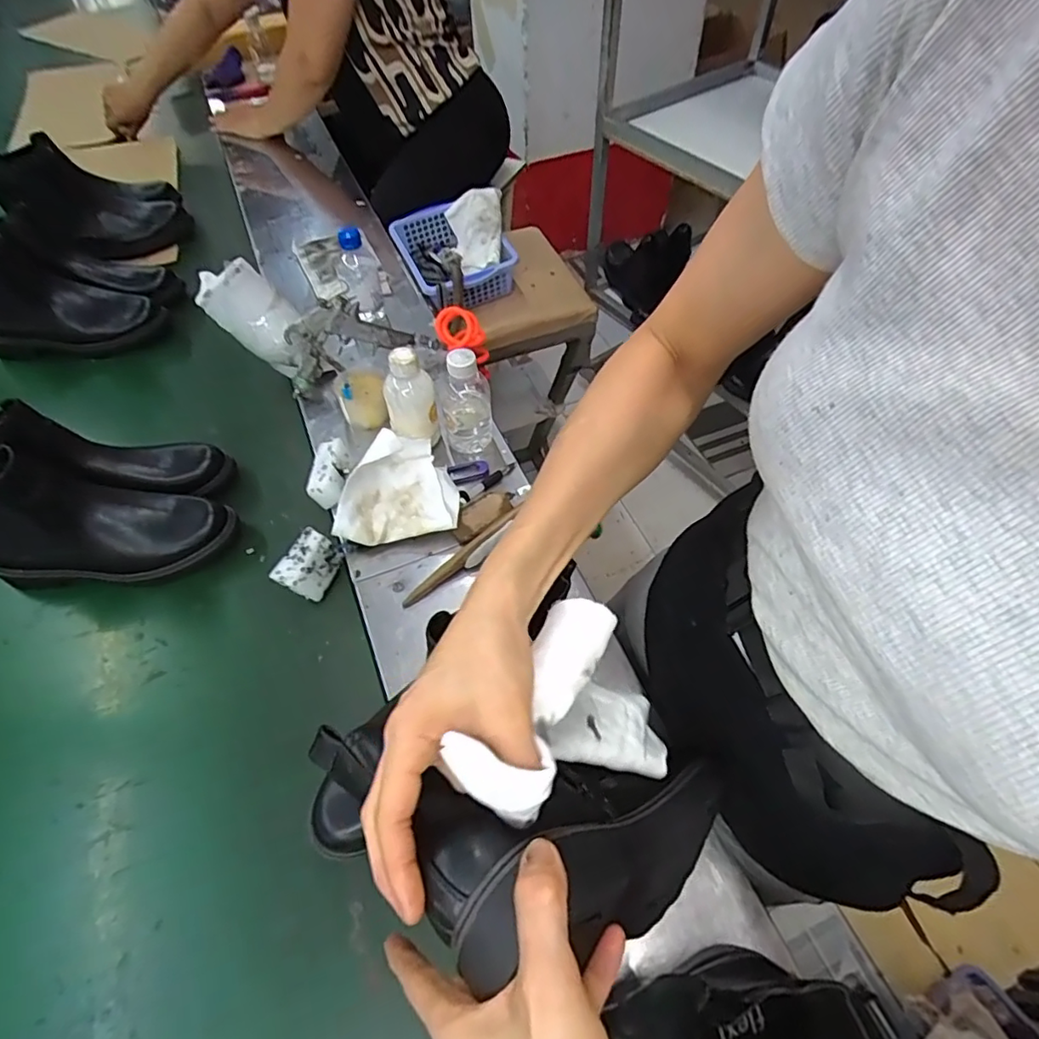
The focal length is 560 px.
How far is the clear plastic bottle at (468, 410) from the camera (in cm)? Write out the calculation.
Edges: (459, 348), (469, 458)
Actual size ≈ 13.0 cm
Size in pixels = sqrt((469 - 459)^2 + (458 - 348)^2) = 110 px
Distance from the camera = focal length * actual size / size in pixels = 560 * 13.0 / 110 = 66.2 cm
